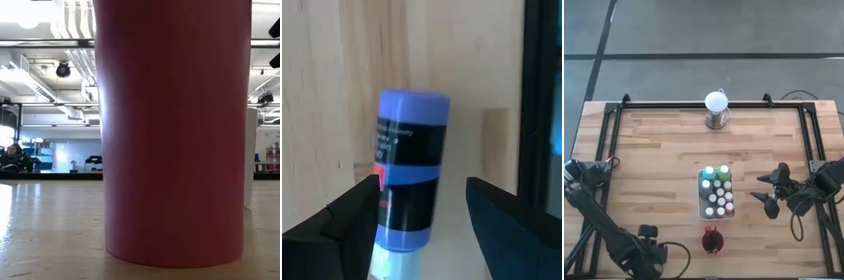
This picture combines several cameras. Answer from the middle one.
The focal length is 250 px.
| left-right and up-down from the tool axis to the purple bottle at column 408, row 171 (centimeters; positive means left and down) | (0.7, -0.5) |
